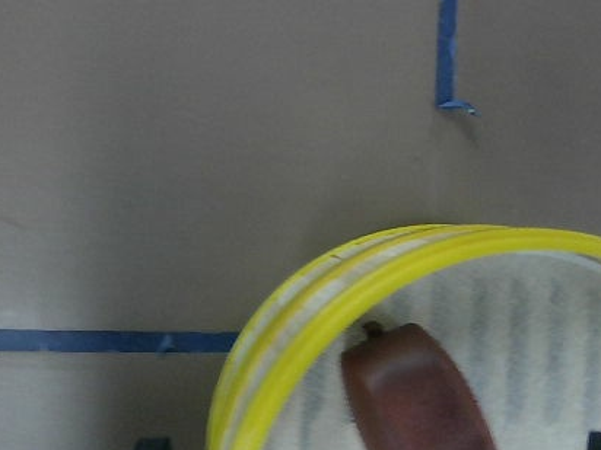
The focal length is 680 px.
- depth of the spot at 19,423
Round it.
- 32 cm
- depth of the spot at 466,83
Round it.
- 35 cm
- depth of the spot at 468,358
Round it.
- 26 cm
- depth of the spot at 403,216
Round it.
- 34 cm
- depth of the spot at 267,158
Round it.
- 34 cm
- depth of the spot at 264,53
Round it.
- 34 cm
